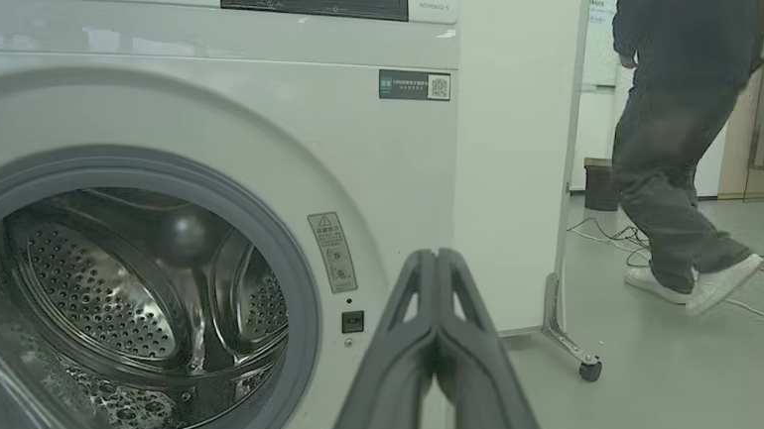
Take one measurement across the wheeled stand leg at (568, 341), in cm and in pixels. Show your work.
Actual size ≈ 24.9 cm
Edge pixels: (544, 292), (588, 381)
Size in pixels = √((588 - 544)² + (381 - 292)²) = 99 px
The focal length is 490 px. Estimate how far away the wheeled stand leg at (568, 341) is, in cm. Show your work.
Distance from the camera = focal length · actual size / size in pixels = 490 · 24.9 / 99 = 123.2 cm
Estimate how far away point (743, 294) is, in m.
1.85
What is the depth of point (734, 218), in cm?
306.1
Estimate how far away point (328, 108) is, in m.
0.40
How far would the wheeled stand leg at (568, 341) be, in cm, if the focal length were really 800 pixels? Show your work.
Distance from the camera = focal length · actual size / size in pixels = 800 · 24.9 / 99 = 201.2 cm
